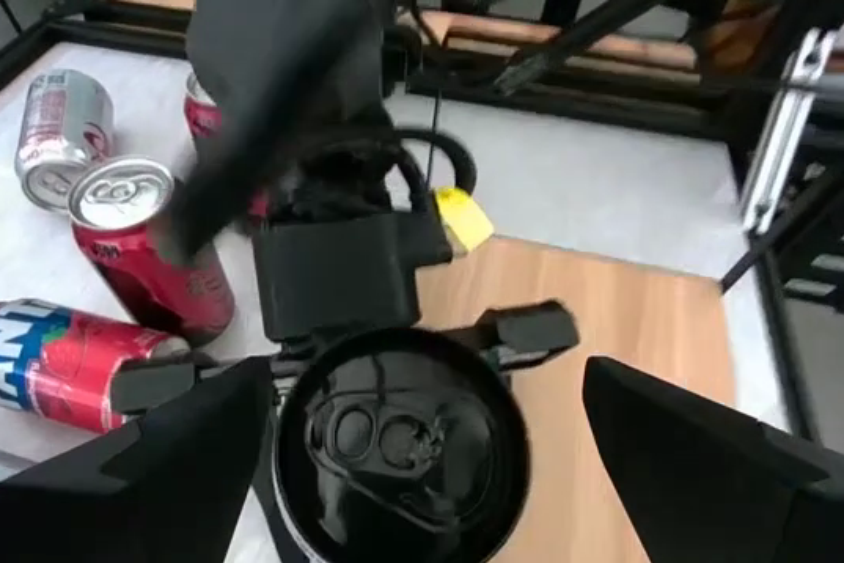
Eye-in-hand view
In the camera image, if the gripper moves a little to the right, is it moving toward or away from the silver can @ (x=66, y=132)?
away from
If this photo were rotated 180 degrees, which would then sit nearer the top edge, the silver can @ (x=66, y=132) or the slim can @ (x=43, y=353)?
the slim can
